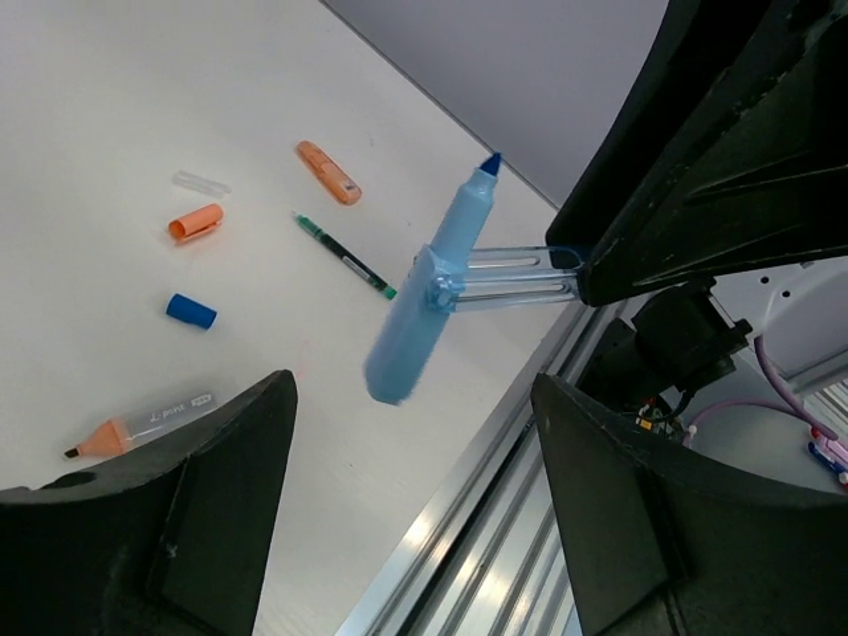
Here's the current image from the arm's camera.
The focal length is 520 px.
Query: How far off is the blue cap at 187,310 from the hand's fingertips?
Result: 27.4 centimeters.
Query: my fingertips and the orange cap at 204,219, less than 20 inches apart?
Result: Yes.
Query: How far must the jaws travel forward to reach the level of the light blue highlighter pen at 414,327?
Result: 1.0 centimeters.
